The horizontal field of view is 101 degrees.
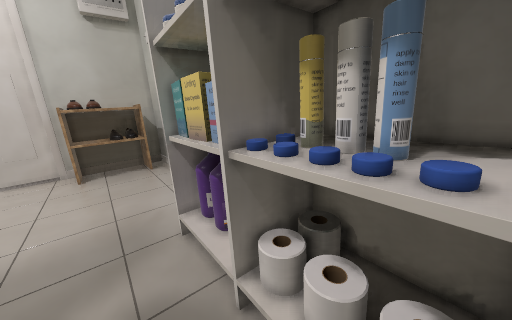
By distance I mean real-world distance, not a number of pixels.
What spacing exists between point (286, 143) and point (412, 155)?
0.623ft

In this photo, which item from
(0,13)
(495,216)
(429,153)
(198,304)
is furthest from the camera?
(0,13)

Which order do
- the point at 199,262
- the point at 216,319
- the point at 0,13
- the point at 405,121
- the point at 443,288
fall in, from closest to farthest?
the point at 405,121
the point at 443,288
the point at 216,319
the point at 199,262
the point at 0,13

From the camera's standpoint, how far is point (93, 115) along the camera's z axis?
1.85 meters

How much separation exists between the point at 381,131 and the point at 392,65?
8.5 centimetres

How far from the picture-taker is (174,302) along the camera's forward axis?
573 millimetres

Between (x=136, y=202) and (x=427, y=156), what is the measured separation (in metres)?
1.35

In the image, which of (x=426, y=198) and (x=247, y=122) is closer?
(x=426, y=198)

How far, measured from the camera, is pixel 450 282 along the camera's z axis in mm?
414

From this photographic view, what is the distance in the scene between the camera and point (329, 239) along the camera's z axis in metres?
0.52

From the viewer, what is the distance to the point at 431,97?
38.1cm

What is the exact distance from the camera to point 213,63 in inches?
15.50

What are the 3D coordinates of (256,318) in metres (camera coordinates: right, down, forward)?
(0.001, 0.386, 0.515)

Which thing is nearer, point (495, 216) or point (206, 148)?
point (495, 216)

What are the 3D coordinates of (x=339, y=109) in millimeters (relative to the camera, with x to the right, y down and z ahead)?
(136, -82, 345)

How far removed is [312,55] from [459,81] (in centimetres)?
24.3

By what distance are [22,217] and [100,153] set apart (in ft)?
2.90

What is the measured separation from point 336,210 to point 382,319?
30.9 centimetres

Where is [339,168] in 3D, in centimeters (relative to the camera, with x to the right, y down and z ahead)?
(11.0, 1.1, 27.9)

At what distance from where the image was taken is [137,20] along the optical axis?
1.94m

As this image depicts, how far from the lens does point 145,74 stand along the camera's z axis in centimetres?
204.4

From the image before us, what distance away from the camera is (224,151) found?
437 mm

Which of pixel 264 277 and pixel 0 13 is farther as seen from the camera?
pixel 0 13
